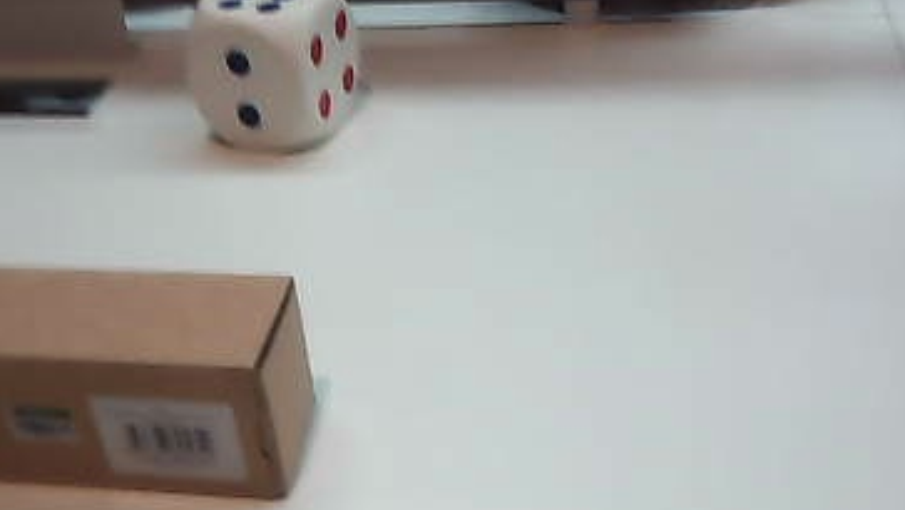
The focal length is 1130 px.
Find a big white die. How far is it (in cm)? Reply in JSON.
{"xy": [272, 43], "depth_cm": 64.3}
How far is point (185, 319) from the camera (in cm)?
45.1
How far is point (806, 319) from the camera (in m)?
0.521
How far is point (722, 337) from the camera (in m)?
0.517
